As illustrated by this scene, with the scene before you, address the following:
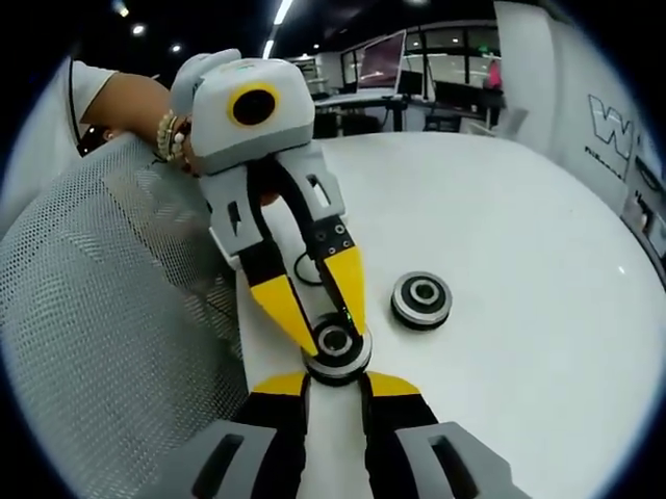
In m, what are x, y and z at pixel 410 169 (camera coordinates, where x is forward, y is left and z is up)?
(0.330, -0.125, 0.158)

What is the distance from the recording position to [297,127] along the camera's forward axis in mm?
110

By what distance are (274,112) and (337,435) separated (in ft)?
0.60

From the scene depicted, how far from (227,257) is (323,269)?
5.5 cm

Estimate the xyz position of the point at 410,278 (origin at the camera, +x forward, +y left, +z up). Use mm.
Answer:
(150, -53, -10)

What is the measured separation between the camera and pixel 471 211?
0.776 ft

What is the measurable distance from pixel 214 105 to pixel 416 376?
191mm

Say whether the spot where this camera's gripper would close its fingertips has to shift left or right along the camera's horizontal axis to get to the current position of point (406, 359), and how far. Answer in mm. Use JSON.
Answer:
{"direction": "right", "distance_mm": 41}

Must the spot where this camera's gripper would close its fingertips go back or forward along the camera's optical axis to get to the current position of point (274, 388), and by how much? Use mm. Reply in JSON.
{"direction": "back", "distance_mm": 45}

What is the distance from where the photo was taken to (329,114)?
2472mm

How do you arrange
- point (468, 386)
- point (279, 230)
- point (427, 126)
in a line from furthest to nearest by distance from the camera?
1. point (427, 126)
2. point (279, 230)
3. point (468, 386)

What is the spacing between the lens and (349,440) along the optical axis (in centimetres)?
9.5

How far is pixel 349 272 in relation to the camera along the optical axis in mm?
119

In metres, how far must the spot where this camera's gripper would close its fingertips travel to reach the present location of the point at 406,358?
0.04

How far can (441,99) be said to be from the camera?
204.6cm

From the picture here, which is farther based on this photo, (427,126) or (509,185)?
(427,126)

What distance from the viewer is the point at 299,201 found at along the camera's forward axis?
0.415ft

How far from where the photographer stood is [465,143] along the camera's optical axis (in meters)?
0.49

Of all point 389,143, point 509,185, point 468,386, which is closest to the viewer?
point 468,386

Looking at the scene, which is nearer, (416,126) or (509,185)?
(509,185)

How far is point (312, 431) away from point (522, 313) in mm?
183

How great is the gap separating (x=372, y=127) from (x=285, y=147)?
2253 millimetres

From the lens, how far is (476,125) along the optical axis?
1.25m

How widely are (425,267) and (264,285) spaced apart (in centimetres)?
13.4

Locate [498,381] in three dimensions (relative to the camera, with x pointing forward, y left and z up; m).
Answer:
(0.102, -0.110, -0.079)

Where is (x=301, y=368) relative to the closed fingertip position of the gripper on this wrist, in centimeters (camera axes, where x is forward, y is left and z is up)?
(0.4, 2.6, -0.5)
